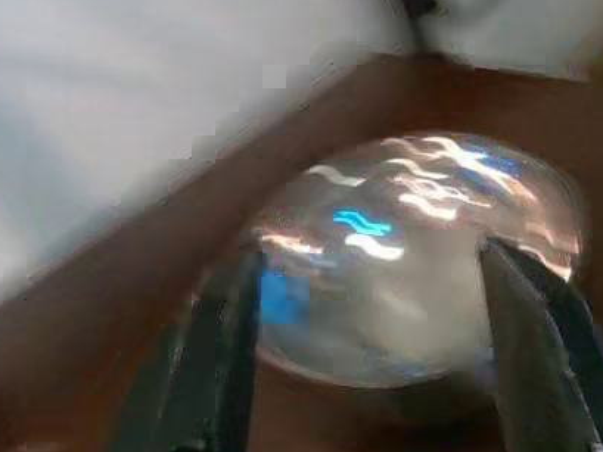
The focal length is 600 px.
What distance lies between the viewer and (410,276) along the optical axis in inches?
12.42

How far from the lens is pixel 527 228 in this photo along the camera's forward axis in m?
0.288

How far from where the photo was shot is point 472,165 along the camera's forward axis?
32.5cm

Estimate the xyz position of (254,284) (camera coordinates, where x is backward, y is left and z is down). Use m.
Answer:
(-0.097, 0.007, 0.009)

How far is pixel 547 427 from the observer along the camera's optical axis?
0.251 ft

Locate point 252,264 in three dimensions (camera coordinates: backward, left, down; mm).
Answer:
(-99, 8, 6)

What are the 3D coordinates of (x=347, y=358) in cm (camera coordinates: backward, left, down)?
(-27.5, -2.1, 5.9)

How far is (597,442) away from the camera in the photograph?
0.225 ft

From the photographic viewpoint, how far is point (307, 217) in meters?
0.347

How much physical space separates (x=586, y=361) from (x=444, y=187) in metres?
0.262

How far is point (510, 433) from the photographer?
0.088 metres

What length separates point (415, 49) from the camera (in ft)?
3.041

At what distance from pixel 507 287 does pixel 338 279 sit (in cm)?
22.9

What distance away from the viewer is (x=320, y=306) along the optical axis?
30.7cm

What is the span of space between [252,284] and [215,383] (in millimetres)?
24
